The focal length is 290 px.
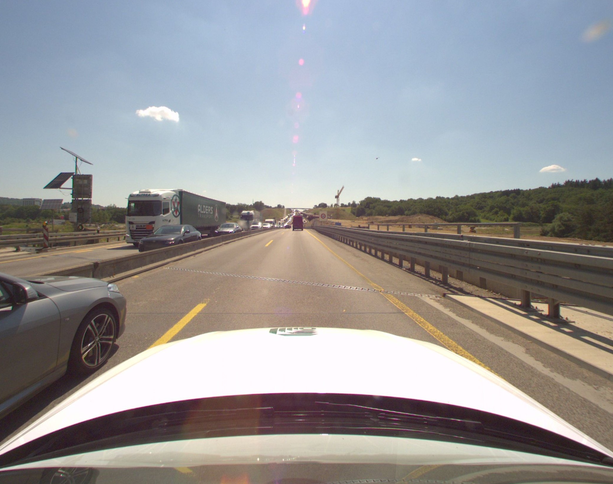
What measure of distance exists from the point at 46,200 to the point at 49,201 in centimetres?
38

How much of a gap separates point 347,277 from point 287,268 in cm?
225

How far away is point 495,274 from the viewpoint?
5.27m

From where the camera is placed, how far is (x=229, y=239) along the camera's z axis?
20507mm

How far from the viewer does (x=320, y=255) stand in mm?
12873

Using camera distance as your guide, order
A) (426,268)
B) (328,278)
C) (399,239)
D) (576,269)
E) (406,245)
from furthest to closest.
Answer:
(399,239) → (406,245) → (426,268) → (328,278) → (576,269)

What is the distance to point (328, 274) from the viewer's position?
321 inches

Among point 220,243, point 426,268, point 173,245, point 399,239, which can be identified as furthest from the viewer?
point 220,243

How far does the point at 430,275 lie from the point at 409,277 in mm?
983

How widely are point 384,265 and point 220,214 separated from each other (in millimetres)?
24656

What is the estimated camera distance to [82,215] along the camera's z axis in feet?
62.1

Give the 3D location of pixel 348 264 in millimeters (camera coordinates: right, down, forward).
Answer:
(1455, 763, 10446)

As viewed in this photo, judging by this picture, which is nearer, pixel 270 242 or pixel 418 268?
pixel 418 268

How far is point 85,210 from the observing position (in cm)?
1900

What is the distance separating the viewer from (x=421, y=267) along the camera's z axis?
8704 mm

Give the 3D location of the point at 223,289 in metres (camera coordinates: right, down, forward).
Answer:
(-1.91, 1.06, 6.53)

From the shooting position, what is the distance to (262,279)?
7.46 meters

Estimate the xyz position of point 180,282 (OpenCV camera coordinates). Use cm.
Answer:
(-319, 100, 714)

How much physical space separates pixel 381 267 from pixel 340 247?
696 cm

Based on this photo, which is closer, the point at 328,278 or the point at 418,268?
the point at 328,278

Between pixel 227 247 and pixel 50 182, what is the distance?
13095mm

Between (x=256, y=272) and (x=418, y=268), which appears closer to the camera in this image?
(x=256, y=272)

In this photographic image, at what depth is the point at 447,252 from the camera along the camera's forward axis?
692 cm
